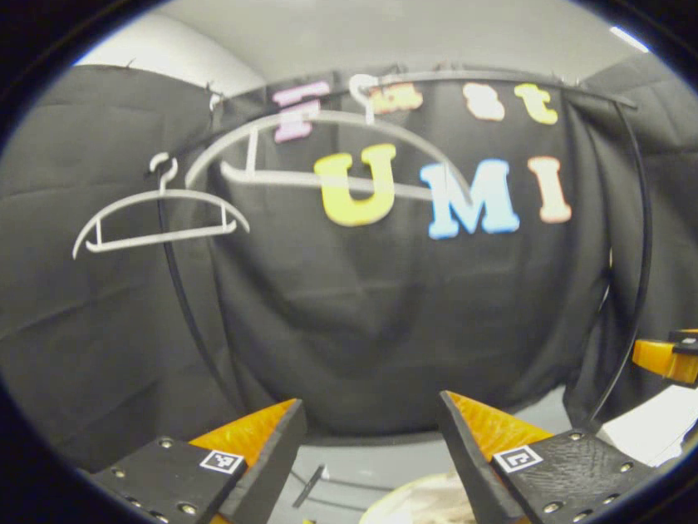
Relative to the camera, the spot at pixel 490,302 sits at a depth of 0.801 meters.
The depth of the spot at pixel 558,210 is 0.693 meters.
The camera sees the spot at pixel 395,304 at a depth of 0.880 meters.
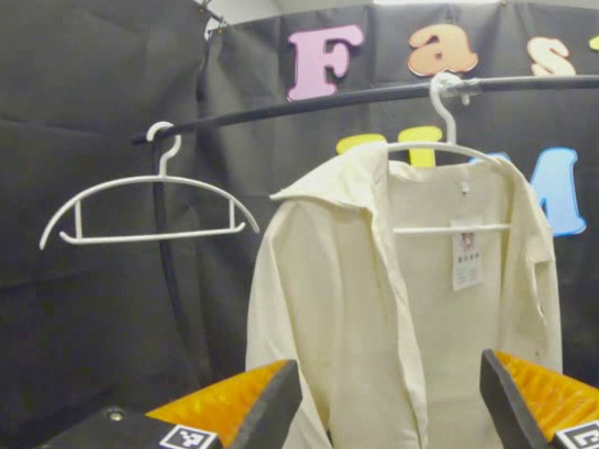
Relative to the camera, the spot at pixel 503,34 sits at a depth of 0.994 meters.
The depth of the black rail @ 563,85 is 0.301 meters.
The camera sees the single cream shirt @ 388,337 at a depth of 0.300 meters.
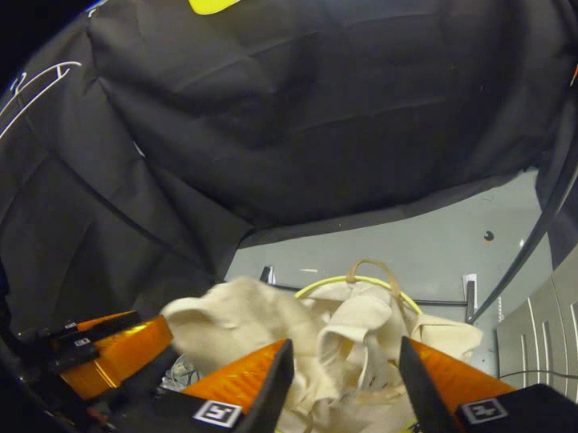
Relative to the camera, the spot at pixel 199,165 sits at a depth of 0.921 meters.
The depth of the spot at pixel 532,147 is 0.644 meters.
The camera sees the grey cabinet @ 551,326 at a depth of 0.227 meters.
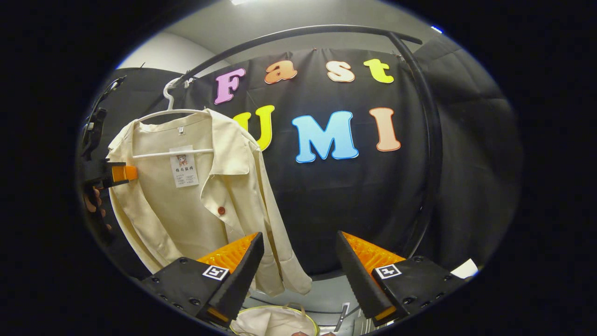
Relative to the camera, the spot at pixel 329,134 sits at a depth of 0.781 meters.
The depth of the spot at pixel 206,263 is 0.071 meters.
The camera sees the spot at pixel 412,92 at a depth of 0.611 meters.
